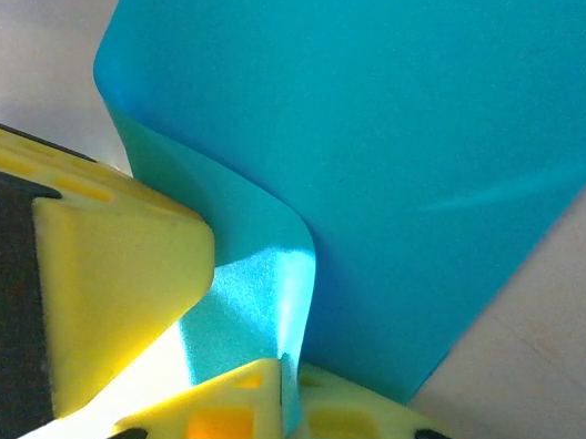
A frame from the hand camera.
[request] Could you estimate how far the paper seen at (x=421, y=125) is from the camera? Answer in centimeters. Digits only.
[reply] 7.1
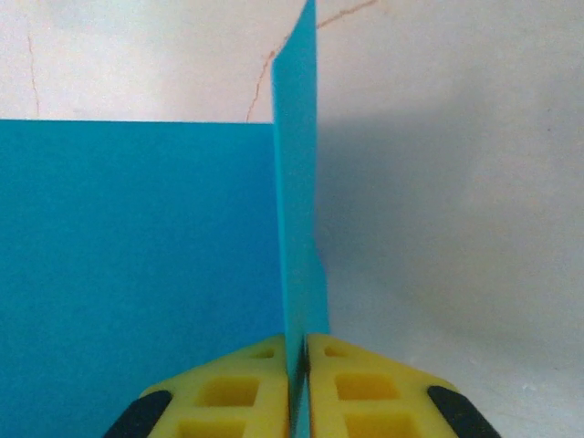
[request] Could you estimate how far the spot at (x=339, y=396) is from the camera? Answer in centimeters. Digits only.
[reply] 7.1
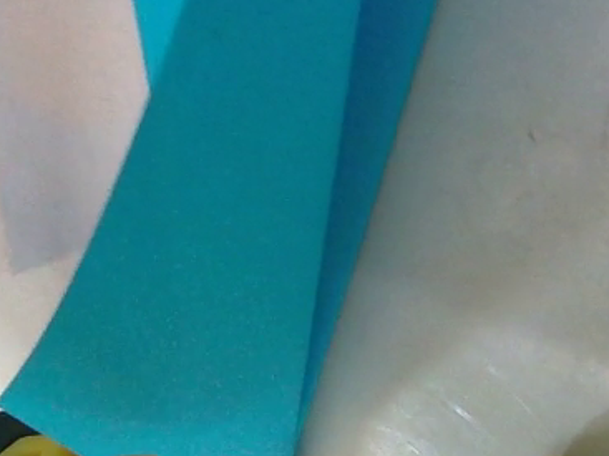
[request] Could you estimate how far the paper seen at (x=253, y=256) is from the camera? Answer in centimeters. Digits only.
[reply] 10.8
